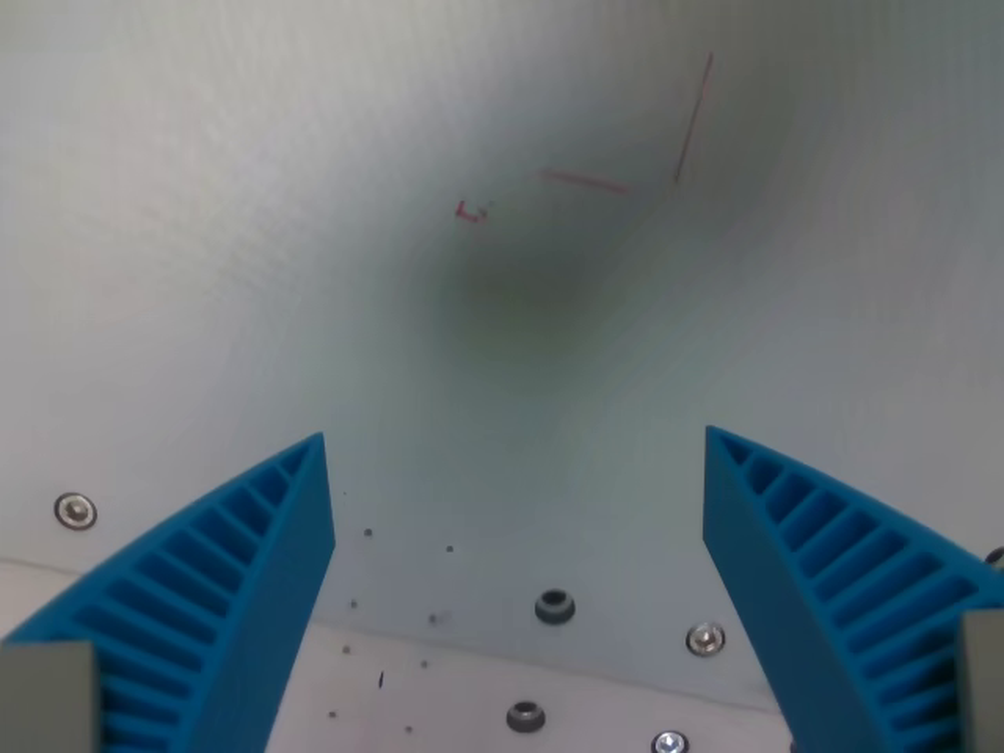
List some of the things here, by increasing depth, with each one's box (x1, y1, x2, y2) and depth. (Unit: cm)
- metal screw: [53, 493, 97, 530], 40.8 cm
- black rubber grommet: [535, 588, 576, 626], 42.8 cm
- metal screw: [686, 623, 725, 657], 43.5 cm
- black rubber grommet: [507, 701, 546, 734], 44.6 cm

